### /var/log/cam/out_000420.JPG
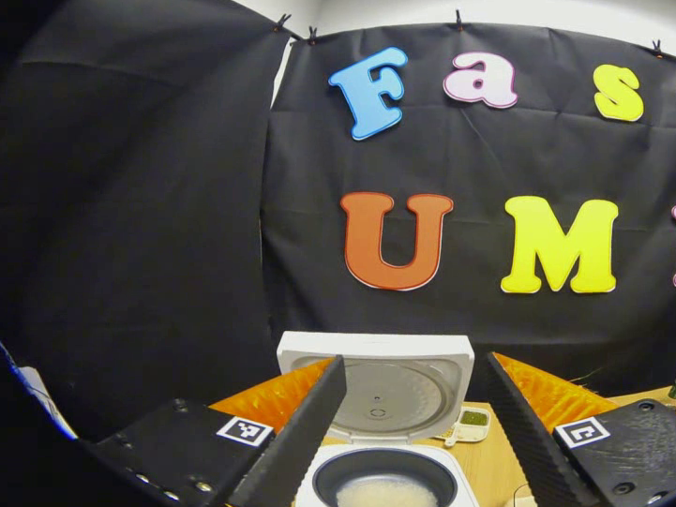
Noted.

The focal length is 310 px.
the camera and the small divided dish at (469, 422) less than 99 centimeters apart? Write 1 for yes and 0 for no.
1
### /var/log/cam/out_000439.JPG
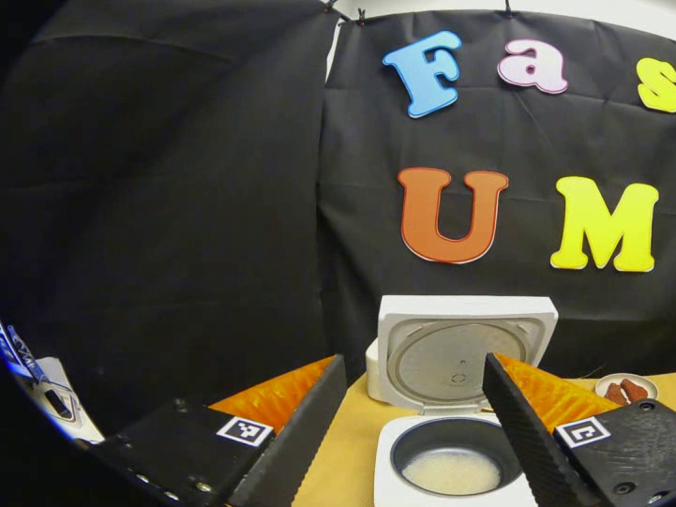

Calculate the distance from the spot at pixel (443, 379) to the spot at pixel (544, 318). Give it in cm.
That's roughly 16.7 centimeters.
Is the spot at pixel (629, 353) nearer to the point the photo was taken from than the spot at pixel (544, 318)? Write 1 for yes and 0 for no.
0
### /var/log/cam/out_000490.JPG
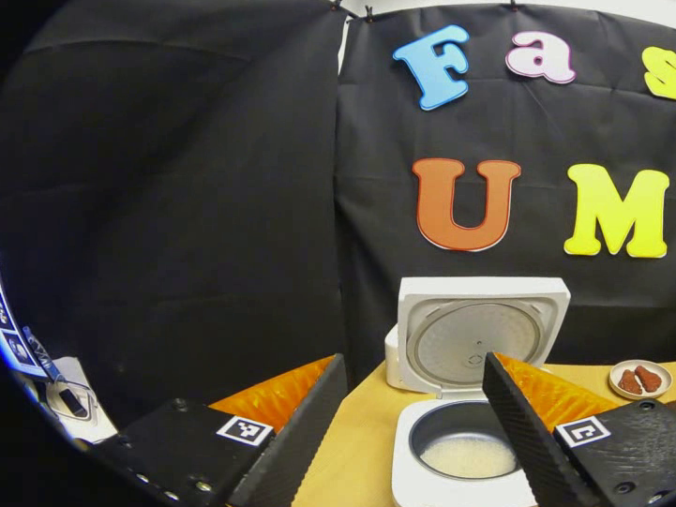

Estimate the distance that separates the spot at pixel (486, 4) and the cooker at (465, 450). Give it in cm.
Roughly 133.2 centimeters.
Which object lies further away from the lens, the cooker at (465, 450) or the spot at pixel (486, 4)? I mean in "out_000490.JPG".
The spot at pixel (486, 4), by depth.
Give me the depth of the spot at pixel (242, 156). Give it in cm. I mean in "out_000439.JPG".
Around 67.9 centimeters.
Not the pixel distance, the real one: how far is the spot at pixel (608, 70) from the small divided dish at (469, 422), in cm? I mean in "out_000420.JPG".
It's about 115.2 centimeters.
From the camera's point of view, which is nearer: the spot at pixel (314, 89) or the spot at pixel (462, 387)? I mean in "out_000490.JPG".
The spot at pixel (462, 387) is in front.
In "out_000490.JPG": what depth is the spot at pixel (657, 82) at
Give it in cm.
Looks like 32.1 centimeters.
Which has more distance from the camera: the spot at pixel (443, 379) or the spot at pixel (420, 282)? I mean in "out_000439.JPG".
The spot at pixel (420, 282) is the farther one.
